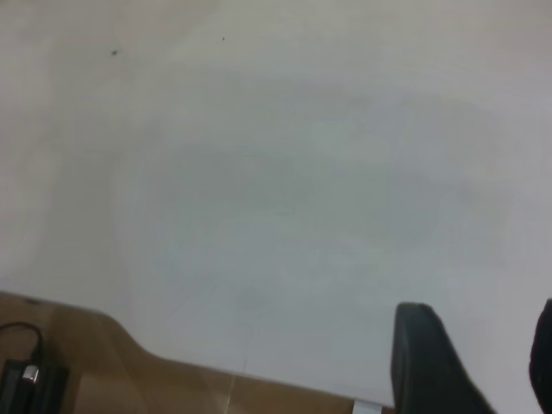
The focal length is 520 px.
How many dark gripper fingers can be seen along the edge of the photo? Two dark gripper fingers can be seen.
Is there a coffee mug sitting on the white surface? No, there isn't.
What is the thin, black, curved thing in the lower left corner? A cable
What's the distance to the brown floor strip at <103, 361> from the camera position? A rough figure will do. Roughly 1266 mm.
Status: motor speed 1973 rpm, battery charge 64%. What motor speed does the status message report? The reported motor speed is 1973 rpm.
